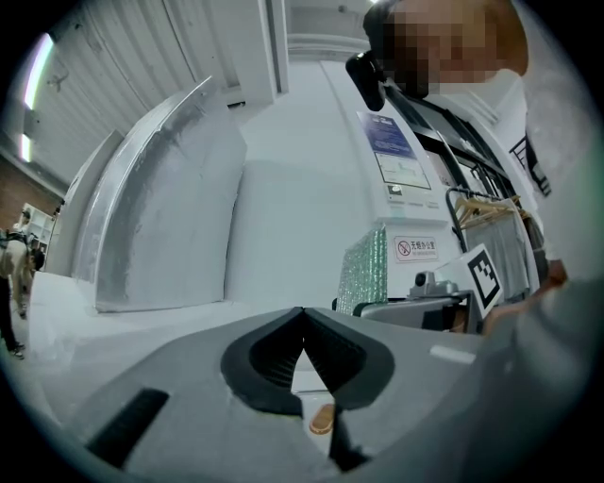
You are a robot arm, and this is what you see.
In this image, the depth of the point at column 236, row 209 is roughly 559 mm.
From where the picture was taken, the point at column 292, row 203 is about 569 mm away.
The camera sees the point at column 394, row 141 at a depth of 673 mm.
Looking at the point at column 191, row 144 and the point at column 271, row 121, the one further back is the point at column 271, row 121.
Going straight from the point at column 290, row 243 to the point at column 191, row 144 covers 428 mm.
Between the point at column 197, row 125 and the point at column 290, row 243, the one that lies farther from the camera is the point at column 290, row 243.
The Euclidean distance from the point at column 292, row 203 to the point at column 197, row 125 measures 414 mm.
